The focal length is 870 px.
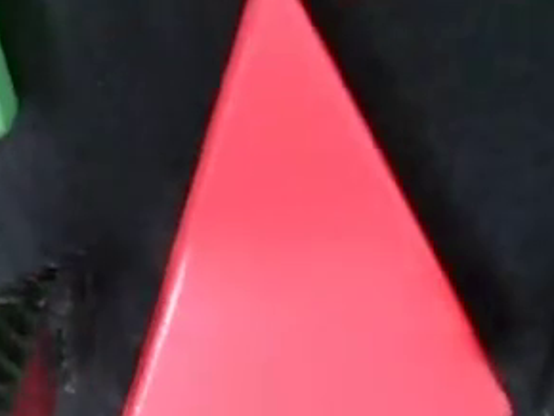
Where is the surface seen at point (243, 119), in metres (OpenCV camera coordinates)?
(-0.004, -0.010, 0.103)

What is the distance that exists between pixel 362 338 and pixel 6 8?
0.204 ft

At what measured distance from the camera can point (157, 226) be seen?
0.116 metres

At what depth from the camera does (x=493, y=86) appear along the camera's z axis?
0.109 metres

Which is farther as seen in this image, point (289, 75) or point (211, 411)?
point (211, 411)

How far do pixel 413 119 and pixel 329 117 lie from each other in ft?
0.043

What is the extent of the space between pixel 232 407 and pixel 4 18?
0.061 meters

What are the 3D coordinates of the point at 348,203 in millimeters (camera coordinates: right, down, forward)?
(9, -1, 109)

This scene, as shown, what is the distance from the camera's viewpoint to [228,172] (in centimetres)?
10.6

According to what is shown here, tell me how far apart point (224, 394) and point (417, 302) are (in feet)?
0.095

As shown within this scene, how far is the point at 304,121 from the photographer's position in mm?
103

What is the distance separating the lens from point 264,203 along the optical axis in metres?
0.108

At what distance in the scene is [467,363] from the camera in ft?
0.395

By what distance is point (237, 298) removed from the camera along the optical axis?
0.114 meters

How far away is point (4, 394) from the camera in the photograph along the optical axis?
96 mm
